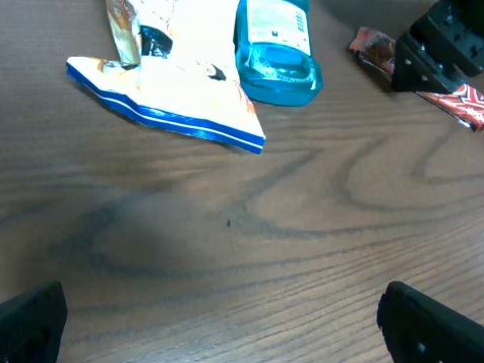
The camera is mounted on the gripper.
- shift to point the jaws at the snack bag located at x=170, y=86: 3.3 centimetres left, 3.4 centimetres up.
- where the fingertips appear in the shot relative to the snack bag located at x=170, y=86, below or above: Below.
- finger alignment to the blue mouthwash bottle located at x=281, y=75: 4.8 centimetres right, 3.4 centimetres up.
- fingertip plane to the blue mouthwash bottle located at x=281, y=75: 20.6 centimetres.
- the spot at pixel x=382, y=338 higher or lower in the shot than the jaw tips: Lower.
